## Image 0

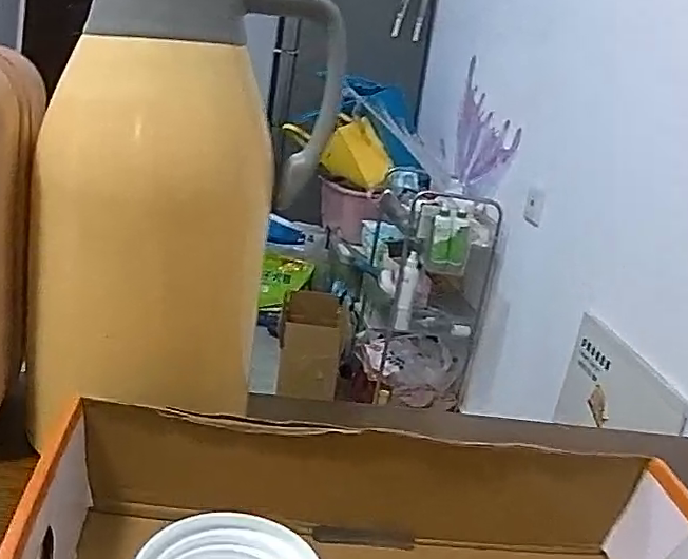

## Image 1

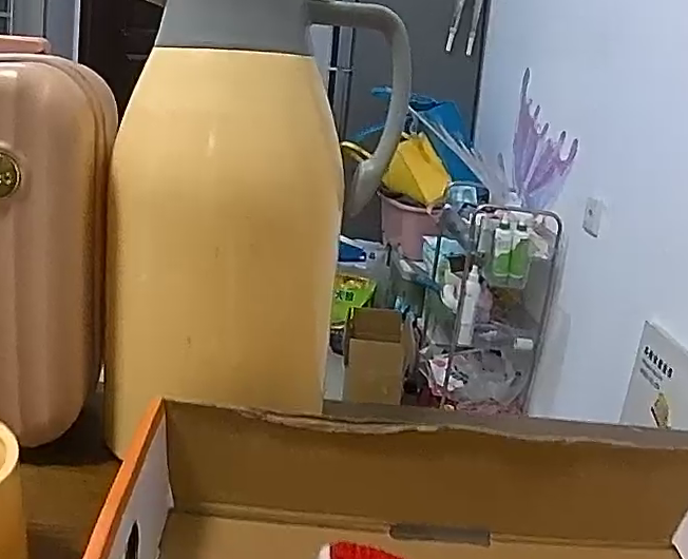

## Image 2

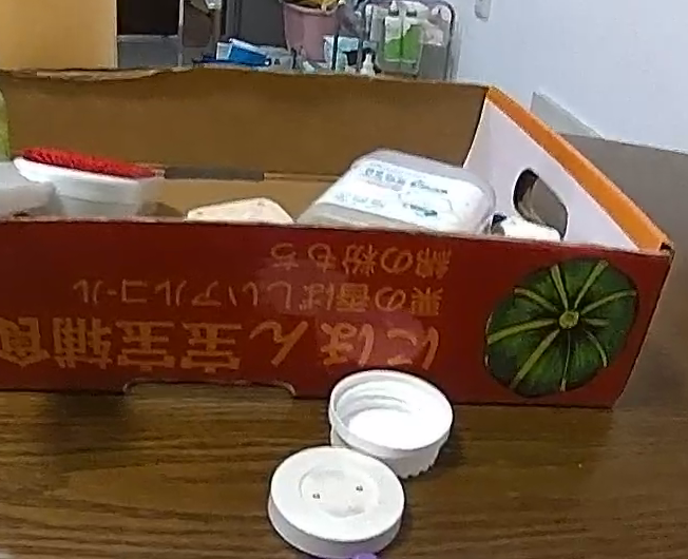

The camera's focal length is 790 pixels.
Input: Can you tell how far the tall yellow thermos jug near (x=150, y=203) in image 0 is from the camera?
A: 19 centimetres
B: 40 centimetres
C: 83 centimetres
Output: B: 40 centimetres
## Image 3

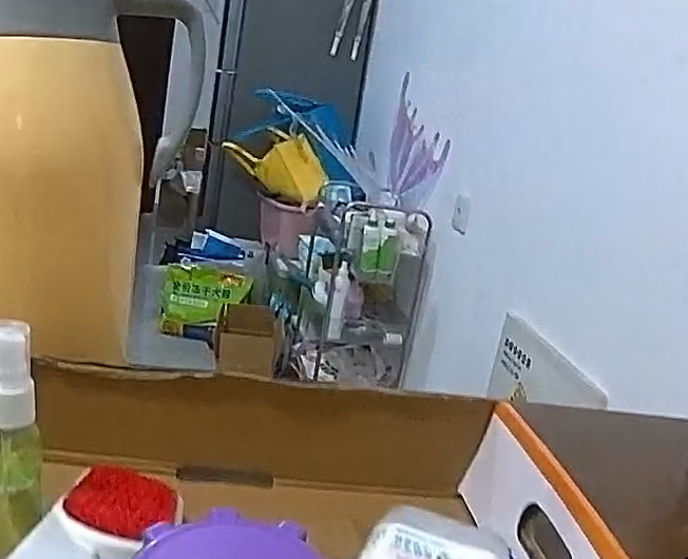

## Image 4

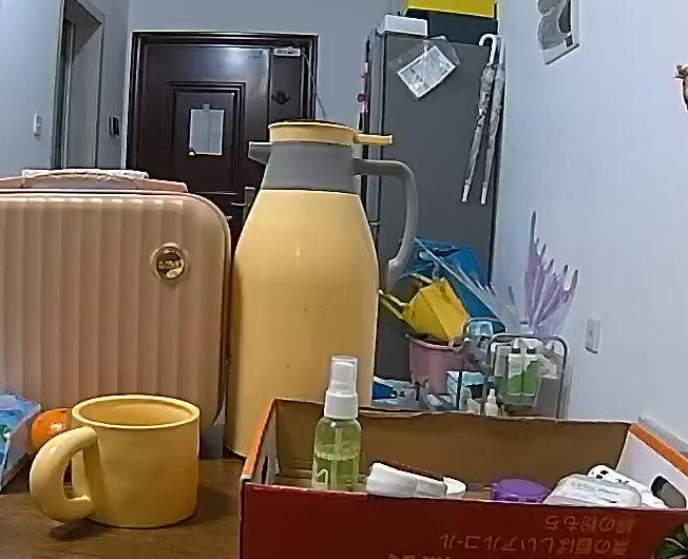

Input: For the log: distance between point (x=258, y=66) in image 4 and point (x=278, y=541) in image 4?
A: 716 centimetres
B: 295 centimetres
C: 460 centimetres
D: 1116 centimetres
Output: C: 460 centimetres
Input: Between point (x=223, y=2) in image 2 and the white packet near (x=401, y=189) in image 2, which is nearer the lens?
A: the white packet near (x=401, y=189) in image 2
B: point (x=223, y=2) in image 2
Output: A: the white packet near (x=401, y=189) in image 2
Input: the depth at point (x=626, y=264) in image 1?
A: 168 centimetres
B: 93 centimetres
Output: A: 168 centimetres
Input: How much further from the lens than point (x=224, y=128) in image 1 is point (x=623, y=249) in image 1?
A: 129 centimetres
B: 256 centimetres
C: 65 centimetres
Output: A: 129 centimetres
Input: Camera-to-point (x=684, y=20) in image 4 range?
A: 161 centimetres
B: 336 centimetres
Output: A: 161 centimetres
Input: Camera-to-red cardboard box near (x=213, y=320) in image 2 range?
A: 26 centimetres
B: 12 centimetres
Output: A: 26 centimetres
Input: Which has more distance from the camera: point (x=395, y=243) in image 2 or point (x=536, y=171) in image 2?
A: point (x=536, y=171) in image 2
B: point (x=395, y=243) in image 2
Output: A: point (x=536, y=171) in image 2
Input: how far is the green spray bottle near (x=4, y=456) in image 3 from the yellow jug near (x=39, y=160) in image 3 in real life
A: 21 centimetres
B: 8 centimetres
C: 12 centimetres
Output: A: 21 centimetres
